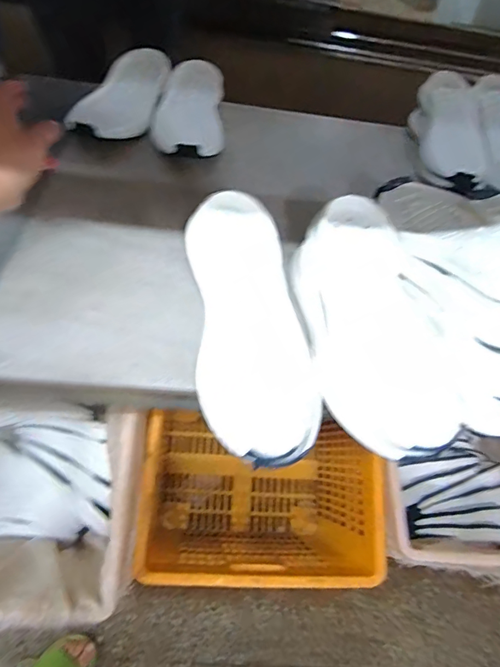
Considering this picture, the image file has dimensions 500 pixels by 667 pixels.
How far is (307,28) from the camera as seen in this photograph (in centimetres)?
138.2

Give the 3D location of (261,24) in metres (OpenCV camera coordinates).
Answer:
(0.037, -0.962, 1.349)

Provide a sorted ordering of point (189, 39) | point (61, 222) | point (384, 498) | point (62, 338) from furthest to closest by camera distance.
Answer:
point (189, 39), point (384, 498), point (61, 222), point (62, 338)

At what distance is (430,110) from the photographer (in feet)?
2.459

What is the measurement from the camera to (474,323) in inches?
17.98

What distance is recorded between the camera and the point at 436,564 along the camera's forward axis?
31.34 inches

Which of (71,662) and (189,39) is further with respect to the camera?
(189,39)

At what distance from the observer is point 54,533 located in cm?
96.9

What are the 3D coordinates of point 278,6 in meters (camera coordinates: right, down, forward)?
(0.086, -0.979, 1.296)

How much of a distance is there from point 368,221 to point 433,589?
1.142m

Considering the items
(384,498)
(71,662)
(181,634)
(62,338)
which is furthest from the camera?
(181,634)

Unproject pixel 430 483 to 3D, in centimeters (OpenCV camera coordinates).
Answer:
(43.1, 35.8, 103.1)

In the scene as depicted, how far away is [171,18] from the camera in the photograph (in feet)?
4.264

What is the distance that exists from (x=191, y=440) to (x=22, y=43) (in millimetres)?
1266

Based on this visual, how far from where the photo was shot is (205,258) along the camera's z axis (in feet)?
1.510

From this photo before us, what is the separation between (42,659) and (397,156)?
1.328m

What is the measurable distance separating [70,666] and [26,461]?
45.4 centimetres

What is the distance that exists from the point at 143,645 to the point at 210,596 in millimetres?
188

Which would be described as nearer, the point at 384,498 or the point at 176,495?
the point at 384,498

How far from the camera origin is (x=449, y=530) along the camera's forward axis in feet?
3.283

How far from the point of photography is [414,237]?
0.495 m

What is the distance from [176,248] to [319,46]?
50.71 inches
